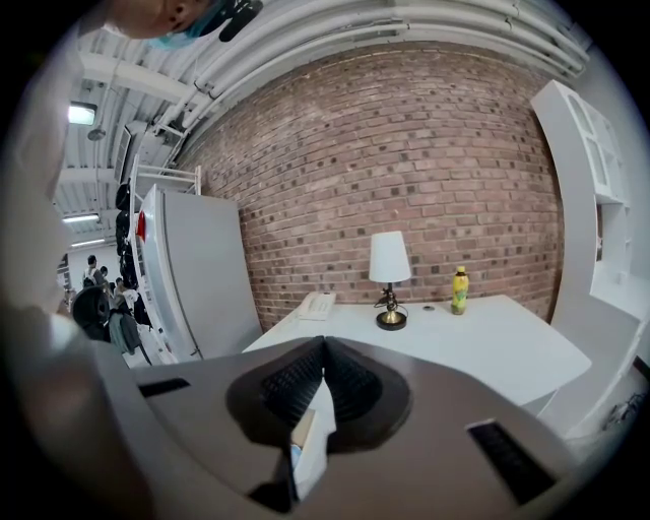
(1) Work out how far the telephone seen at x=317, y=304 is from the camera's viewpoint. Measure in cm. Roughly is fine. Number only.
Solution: 80
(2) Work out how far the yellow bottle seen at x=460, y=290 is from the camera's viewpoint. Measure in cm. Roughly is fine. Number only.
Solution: 51
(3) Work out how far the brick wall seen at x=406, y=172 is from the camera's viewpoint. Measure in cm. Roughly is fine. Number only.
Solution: 66
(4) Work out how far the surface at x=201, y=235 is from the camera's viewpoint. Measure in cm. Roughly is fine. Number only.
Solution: 69
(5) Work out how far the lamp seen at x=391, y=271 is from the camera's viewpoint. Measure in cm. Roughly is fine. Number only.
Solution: 51
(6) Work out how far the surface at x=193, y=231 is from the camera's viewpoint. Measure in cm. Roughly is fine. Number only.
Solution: 65
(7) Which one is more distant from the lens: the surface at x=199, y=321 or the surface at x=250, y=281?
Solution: surface at x=250, y=281
